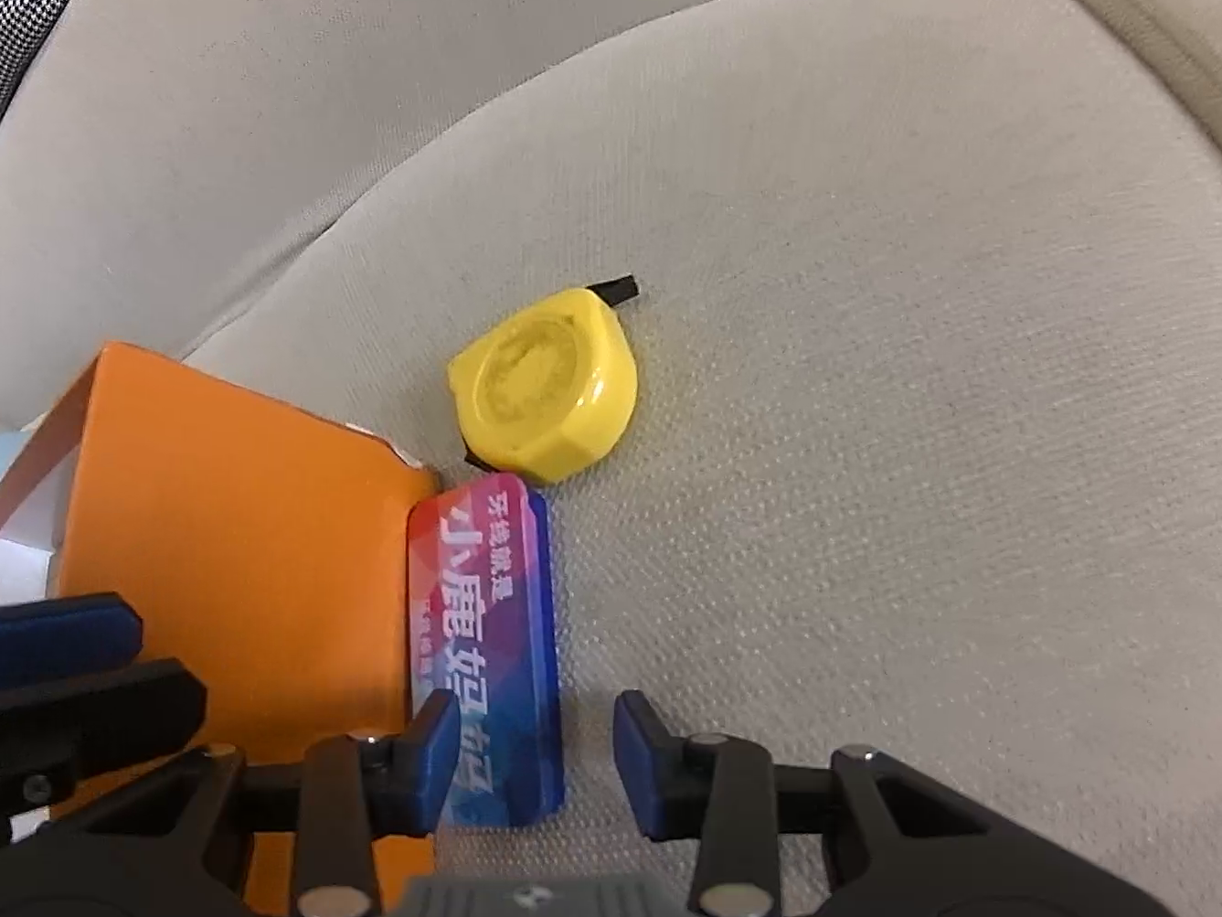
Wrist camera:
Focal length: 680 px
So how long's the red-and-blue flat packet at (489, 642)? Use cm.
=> Roughly 9.0 cm.
